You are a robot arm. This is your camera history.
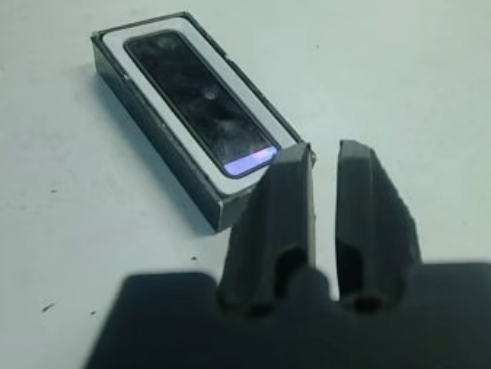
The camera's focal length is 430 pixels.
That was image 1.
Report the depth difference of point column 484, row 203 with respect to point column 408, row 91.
-4.1 cm.
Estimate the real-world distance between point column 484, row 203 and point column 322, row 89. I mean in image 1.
10.6 cm.
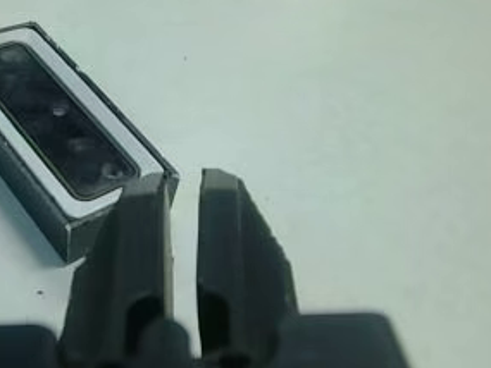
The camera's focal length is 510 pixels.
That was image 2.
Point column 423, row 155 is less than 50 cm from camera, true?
Yes.
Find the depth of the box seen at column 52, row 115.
18.8 cm.
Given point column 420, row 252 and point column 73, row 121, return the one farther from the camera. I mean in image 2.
Point column 420, row 252.
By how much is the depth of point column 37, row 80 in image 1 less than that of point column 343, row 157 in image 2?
4.1 cm.
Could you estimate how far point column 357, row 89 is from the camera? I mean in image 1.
24.0 cm.
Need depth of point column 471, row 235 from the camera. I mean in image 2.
24.3 cm.
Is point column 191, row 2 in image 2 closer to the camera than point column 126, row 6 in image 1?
No.
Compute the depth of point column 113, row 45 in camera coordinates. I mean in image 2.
26.0 cm.
